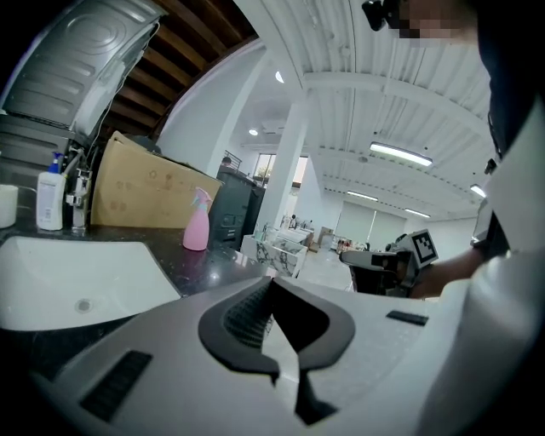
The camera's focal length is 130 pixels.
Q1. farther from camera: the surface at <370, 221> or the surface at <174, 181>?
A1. The surface at <370, 221>.

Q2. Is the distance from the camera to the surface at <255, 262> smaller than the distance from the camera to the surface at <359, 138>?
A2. Yes.

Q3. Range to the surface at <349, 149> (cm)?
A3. About 270 centimetres.

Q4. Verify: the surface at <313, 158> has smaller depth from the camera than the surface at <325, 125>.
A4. No.

